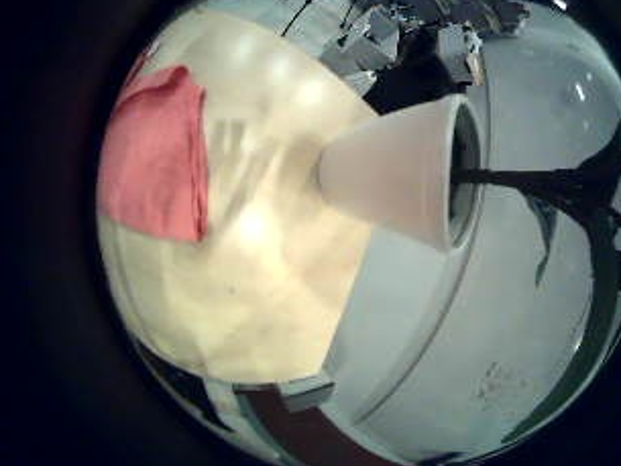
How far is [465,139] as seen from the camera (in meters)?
0.108

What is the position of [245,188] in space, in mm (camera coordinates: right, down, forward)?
(-98, -60, 221)

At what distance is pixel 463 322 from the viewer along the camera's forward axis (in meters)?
0.371

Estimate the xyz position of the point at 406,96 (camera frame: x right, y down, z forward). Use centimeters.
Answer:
(54.4, -88.7, 59.7)

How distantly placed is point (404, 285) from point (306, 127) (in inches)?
29.88

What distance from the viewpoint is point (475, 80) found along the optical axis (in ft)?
0.581

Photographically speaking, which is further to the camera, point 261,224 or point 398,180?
point 261,224

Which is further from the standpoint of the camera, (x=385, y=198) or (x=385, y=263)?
(x=385, y=263)

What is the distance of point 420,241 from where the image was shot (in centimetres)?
12.1

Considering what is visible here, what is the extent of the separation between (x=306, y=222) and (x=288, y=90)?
0.722ft

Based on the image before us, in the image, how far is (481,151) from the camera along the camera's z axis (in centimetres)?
9.8

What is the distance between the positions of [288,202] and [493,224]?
2.349 feet

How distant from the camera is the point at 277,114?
0.196 meters

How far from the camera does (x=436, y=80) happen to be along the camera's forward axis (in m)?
0.365

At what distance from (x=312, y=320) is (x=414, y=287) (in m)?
0.526

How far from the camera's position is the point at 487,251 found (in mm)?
321

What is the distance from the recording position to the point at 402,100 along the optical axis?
64.3cm

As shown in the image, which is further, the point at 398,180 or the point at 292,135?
the point at 292,135

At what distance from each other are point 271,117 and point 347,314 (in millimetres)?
1064

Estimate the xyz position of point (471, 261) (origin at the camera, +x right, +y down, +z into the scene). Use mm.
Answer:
(599, 154, 378)

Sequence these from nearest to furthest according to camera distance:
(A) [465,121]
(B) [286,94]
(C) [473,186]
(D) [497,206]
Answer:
(A) [465,121] < (C) [473,186] < (B) [286,94] < (D) [497,206]

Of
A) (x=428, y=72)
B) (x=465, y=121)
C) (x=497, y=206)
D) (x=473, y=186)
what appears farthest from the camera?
(x=428, y=72)

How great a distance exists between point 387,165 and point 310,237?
0.196 meters
